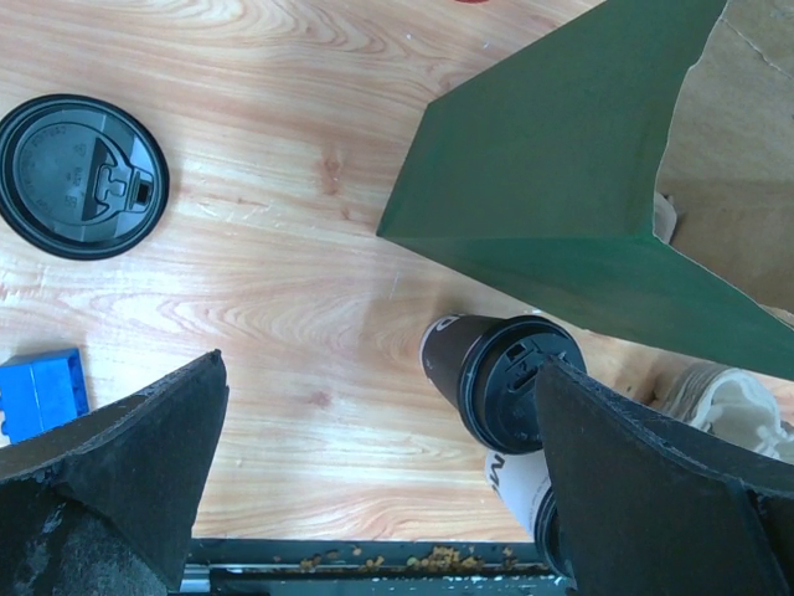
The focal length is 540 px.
From fingertips to the green paper bag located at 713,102, what's the distance? 24.1cm
camera to the black lid located at 75,158 distance pls 30.8cm
Which way to the black lid located at 75,158 from the tool tip, left or right? left
